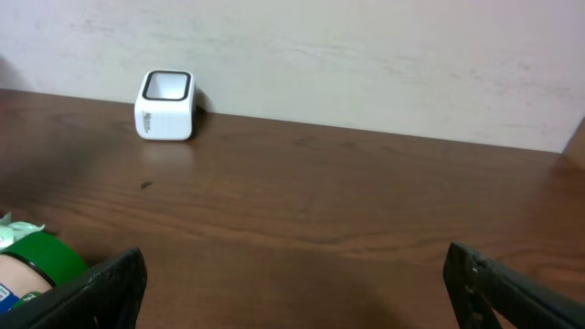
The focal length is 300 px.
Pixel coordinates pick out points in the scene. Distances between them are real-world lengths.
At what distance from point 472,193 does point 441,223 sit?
110mm

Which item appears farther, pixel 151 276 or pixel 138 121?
pixel 138 121

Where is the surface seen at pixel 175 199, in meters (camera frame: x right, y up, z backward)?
(-0.143, -0.045, -0.368)

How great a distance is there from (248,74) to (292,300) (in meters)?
0.416

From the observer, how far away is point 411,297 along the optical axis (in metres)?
0.282

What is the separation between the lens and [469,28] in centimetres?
48.5

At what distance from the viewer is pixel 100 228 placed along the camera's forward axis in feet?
1.040

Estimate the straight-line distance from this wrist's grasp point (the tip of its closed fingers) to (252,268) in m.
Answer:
0.212

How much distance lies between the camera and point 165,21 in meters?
0.517

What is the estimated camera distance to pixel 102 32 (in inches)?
21.06

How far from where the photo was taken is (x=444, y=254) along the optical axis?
1.093ft

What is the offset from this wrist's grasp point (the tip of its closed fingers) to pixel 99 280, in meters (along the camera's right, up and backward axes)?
(-0.048, 0.006, 0.021)

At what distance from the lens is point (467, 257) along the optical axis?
84 millimetres

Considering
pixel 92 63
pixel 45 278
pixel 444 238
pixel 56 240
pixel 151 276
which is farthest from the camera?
pixel 92 63

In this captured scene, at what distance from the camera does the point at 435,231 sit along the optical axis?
0.365 meters

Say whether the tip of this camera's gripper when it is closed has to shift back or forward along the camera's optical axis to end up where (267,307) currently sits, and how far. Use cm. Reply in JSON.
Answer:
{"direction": "forward", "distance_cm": 16.4}

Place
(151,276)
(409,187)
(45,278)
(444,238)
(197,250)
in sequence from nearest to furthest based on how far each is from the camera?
(45,278) → (151,276) → (197,250) → (444,238) → (409,187)

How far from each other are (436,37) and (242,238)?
45.3 centimetres

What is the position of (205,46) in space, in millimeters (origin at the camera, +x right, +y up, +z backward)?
(-153, 212, -534)

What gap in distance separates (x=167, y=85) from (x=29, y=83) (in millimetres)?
339

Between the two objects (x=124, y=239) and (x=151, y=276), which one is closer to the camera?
(x=151, y=276)

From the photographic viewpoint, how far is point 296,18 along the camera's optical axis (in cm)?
50.0

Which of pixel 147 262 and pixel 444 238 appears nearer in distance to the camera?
pixel 147 262

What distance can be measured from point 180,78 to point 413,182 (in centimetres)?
42.1

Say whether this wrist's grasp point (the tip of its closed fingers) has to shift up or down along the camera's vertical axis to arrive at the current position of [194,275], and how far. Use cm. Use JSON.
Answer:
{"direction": "down", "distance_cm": 7.1}

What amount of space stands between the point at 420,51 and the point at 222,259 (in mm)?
464

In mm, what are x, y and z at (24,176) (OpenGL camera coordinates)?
(-342, -17, -378)
